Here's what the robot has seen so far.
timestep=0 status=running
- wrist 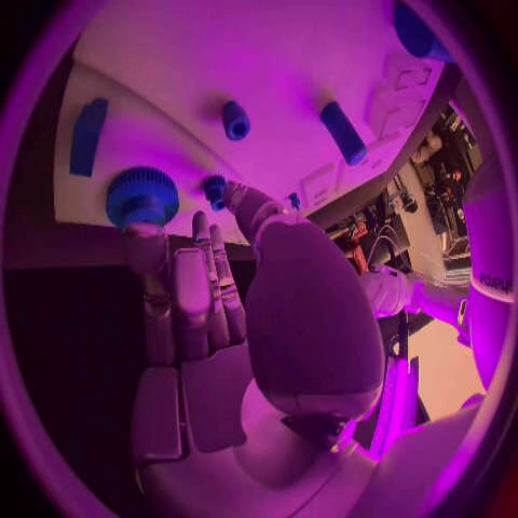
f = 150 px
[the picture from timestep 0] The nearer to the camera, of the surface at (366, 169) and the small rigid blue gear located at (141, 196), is the small rigid blue gear located at (141, 196).
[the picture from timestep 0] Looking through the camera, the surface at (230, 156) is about 4 in away.
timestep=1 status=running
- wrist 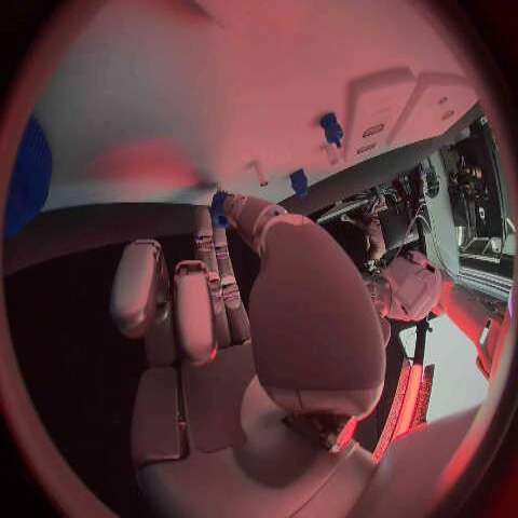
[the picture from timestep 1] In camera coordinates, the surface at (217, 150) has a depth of 4 in.
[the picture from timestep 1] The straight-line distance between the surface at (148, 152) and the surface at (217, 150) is 2 in.
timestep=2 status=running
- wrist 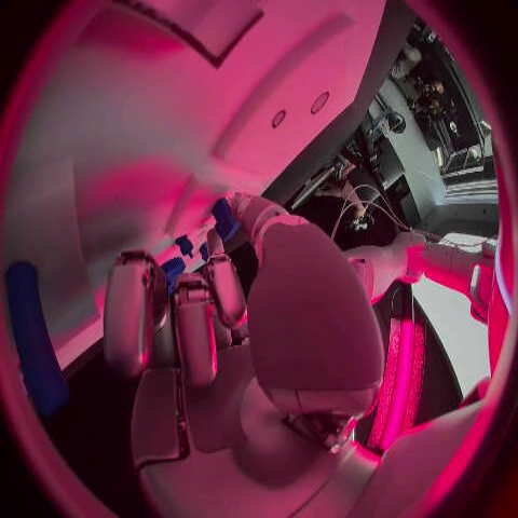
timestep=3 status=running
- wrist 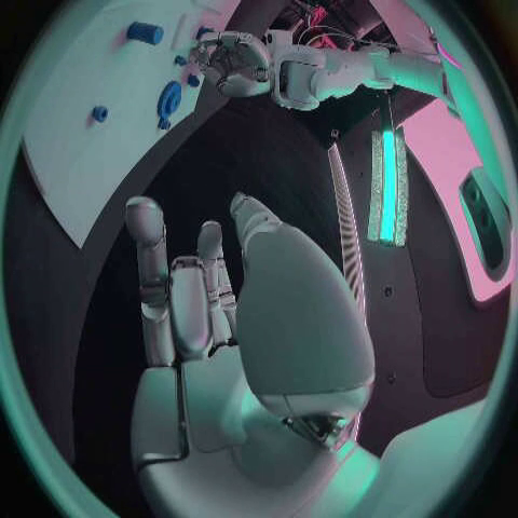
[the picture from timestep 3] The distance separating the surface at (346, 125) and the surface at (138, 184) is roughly 120 in.
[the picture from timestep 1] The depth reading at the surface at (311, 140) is 4 in.
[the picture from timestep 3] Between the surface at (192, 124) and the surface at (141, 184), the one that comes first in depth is the surface at (141, 184).
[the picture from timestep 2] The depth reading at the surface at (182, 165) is 3 in.
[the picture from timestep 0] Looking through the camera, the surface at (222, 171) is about 5 in away.
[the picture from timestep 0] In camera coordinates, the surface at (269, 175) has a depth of 6 in.
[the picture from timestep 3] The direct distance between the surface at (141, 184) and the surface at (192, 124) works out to 10 in.
